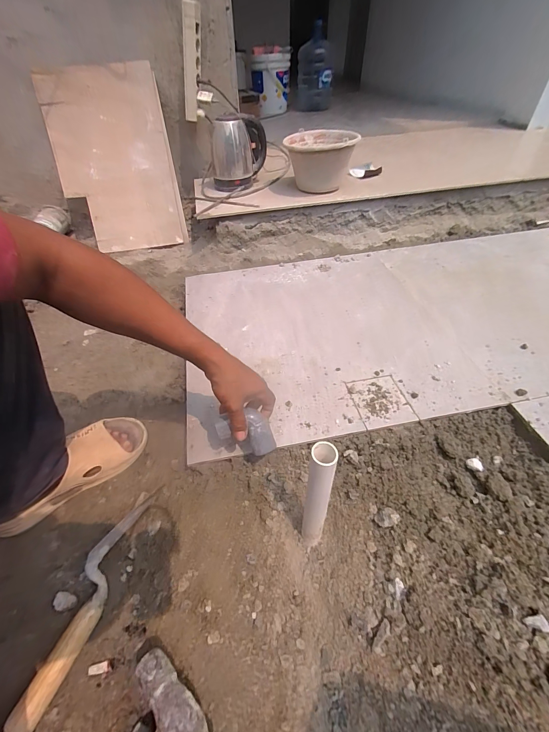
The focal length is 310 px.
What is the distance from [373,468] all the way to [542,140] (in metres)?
2.024

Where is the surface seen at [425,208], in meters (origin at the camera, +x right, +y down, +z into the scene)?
(0.560, -0.598, 1.137)

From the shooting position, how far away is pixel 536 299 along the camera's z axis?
0.795m

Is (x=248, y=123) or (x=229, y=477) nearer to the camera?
(x=229, y=477)

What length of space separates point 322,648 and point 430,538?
8.06 inches

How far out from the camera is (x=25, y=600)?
1.471 feet

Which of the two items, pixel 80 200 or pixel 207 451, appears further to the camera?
pixel 80 200

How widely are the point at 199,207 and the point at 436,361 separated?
35.11 inches

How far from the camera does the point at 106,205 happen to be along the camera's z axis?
1.049 m

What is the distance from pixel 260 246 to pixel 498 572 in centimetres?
99.9

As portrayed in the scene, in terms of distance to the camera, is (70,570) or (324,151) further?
(324,151)

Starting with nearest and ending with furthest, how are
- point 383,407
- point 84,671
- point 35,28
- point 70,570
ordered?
point 84,671
point 70,570
point 383,407
point 35,28

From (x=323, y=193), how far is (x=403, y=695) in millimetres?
1193

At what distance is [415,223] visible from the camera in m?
1.168

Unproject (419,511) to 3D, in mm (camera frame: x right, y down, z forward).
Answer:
(217, 215, 497)

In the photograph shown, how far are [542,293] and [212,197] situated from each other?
1026 millimetres

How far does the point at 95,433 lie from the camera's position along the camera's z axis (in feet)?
1.874

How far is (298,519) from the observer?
543 mm

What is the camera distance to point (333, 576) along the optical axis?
0.476m

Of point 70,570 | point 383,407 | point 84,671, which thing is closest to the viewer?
point 84,671

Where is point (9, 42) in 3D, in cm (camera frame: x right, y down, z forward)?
(-78.7, -96.5, 81.4)

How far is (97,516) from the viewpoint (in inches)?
20.50

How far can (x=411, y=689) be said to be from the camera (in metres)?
0.391
